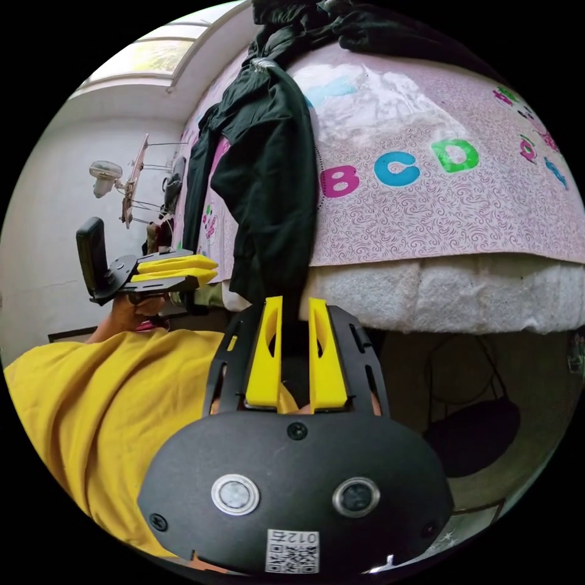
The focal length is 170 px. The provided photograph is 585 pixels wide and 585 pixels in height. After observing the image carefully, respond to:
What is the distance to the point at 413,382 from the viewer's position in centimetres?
75.2

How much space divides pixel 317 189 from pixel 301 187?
20 mm

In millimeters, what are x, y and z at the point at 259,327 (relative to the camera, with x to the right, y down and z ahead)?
(-18, 15, 90)

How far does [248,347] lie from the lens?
7.9 cm

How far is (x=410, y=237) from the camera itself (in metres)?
0.132

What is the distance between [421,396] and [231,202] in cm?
116.4

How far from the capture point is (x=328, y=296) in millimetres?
204

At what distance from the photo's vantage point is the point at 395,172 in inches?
5.17

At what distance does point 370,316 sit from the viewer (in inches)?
6.77

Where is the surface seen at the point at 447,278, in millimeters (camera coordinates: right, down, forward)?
(134, -19, 113)

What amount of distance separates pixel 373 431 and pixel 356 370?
29 mm

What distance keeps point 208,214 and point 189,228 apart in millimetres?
191

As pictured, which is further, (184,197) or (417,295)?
(184,197)

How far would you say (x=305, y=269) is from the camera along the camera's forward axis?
21.1cm

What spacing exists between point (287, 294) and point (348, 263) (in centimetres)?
9.7

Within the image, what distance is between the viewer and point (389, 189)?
0.139 metres

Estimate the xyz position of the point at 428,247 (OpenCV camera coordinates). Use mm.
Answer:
(118, -46, 120)

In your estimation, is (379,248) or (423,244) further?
(379,248)

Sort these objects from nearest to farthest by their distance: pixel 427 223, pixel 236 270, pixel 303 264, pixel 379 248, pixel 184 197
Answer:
pixel 427 223, pixel 379 248, pixel 303 264, pixel 236 270, pixel 184 197

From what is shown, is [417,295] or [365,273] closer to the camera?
[417,295]

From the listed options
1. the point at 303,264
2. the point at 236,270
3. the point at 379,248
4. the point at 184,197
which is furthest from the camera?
the point at 184,197

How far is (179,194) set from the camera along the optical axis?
92.0 centimetres

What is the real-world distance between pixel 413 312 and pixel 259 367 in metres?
0.149
